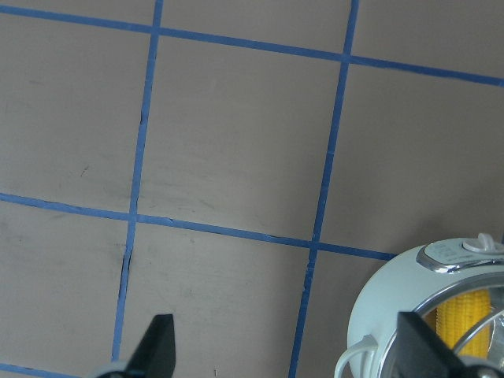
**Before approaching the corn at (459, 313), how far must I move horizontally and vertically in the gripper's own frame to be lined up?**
It's 20.4 cm right and 9.5 cm down.

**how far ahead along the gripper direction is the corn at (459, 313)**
Close to 21.3 cm.

